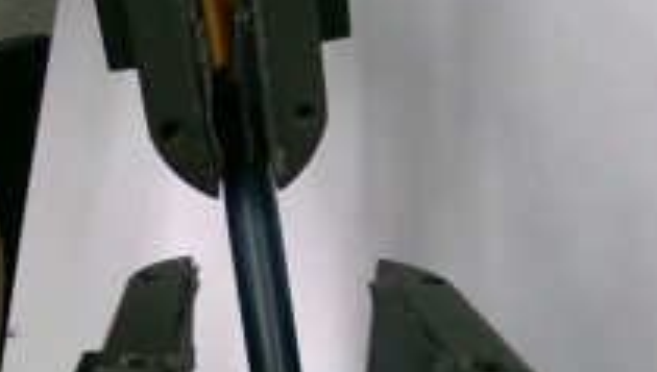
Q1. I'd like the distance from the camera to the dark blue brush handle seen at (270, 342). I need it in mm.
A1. The depth is 96 mm.

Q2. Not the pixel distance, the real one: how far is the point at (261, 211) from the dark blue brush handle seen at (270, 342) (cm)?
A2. About 1.9 cm apart.

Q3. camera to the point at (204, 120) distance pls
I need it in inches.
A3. I'd estimate 3.7 in.

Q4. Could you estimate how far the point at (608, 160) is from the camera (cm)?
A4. The point at (608, 160) sits about 21.9 cm away.

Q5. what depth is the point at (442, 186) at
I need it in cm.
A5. 21.4 cm.

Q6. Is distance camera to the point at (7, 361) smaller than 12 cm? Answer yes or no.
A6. No

